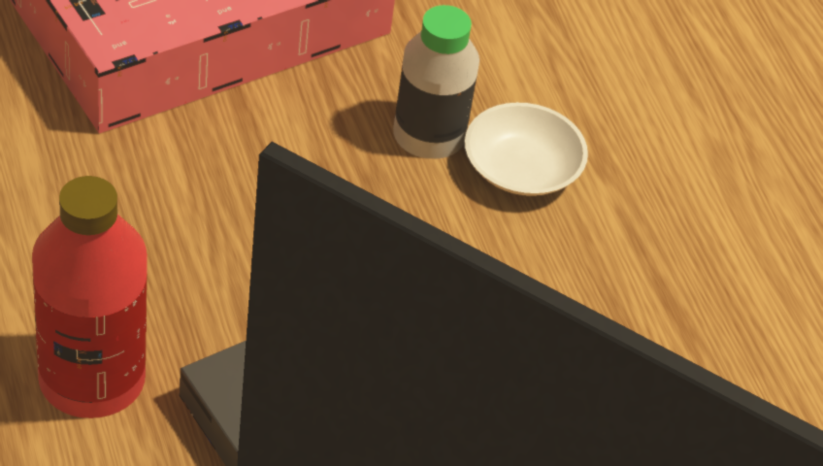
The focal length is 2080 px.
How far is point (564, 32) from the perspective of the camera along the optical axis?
4.674ft

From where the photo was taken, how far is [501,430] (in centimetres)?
74.8

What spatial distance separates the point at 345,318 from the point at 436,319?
0.142 ft

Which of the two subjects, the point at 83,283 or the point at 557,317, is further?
the point at 83,283

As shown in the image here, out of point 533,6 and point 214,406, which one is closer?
point 214,406

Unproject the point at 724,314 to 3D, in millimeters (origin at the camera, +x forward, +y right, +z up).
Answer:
(1274, 192, -50)

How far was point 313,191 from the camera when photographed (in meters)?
0.719

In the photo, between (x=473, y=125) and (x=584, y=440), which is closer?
(x=584, y=440)

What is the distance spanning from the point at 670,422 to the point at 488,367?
2.78 inches

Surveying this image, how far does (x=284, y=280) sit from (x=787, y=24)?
77.5 centimetres

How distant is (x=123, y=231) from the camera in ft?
3.608

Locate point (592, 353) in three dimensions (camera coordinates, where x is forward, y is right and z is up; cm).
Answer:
(69.3, 6.0, -4.0)

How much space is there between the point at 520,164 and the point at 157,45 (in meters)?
0.243

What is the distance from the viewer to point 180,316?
48.37 inches

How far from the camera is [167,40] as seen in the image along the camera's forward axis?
1.301 m

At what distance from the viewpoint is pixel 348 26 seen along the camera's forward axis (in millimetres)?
1376

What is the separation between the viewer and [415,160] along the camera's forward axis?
133.1 centimetres

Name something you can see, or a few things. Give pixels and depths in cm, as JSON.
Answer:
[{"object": "bottle", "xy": [90, 303], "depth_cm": 109.7}]
